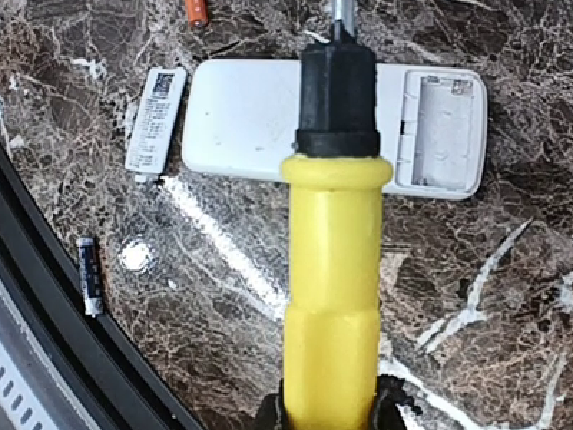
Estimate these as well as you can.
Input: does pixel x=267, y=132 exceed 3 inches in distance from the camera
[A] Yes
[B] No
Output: A
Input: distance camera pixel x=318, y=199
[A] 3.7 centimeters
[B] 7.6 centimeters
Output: B
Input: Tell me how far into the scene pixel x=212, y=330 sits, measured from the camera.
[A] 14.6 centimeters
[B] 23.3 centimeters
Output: B
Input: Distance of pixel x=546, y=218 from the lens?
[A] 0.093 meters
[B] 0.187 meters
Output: B
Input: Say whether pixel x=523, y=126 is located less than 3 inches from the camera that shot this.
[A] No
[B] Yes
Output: A
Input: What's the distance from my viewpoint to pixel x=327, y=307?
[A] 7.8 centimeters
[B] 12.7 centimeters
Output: A
